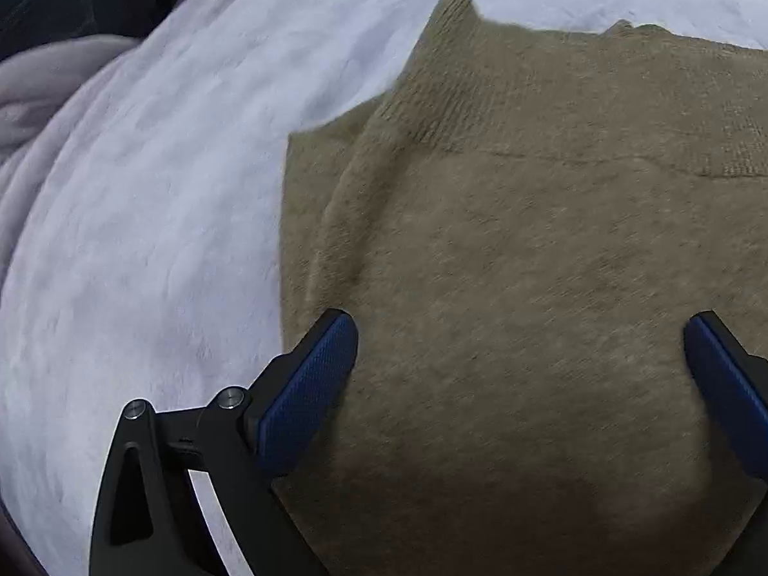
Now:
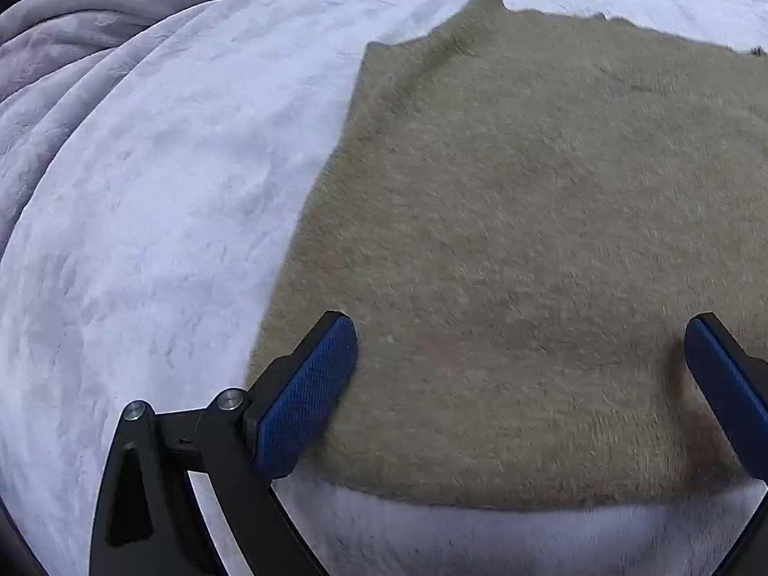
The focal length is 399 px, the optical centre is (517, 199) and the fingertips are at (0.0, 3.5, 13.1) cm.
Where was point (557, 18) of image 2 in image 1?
[566, 40]
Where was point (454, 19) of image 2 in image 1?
[409, 71]
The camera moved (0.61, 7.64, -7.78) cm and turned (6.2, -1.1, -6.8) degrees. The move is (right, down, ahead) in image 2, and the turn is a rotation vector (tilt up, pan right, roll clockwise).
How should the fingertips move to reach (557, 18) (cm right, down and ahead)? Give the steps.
In image 1: (566, 40)
Lens distortion: too large to triangulate
Depth ≈ 25.7 cm
Right of the camera ≈ 2.8 cm
Down from the camera ≈ -12.7 cm
From the fingertips = (right, down, depth) - fingertips = (2.8, -12.7, 25.7) - (0.0, 3.5, 13.1) = (2.8, -16.2, 12.6) cm
Between the fingers? no
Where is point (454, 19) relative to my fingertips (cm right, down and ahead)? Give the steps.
In image 1: (409, 71)
Lens distortion: too large to triangulate
Depth ≈ 21.9 cm
Right of the camera ≈ -3.8 cm
Down from the camera ≈ -10.8 cm
From the fingertips = (right, down, depth) - fingertips = (-3.8, -10.8, 21.9) - (0.0, 3.5, 13.1) = (-3.8, -14.3, 8.8) cm
Between the fingers? no
